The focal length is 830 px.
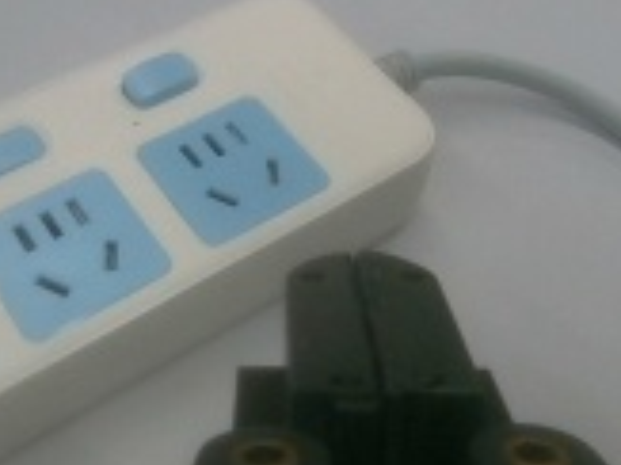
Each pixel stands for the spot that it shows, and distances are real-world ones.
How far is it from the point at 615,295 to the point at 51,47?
7.00 inches

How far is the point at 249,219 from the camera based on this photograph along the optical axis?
0.611ft

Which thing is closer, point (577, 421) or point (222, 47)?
point (577, 421)

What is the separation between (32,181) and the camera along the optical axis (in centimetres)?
18.7

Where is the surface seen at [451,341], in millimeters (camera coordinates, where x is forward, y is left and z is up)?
(92, -15, -12)

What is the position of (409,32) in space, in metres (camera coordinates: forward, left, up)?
(0.269, -0.031, 0.064)

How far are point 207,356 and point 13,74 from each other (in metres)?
0.110

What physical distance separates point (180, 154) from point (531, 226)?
0.098 meters

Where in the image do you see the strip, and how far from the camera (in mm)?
[43, 257], 175 mm

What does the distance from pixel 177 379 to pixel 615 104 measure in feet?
0.498

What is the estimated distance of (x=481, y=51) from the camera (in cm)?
26.7

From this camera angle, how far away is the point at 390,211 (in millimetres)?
211

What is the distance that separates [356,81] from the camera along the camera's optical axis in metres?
0.214

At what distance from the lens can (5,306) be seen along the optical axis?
16.8 cm

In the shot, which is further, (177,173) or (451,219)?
(451,219)

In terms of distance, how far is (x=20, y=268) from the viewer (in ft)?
0.569

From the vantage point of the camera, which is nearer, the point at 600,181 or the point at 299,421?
the point at 299,421

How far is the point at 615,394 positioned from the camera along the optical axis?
0.201m
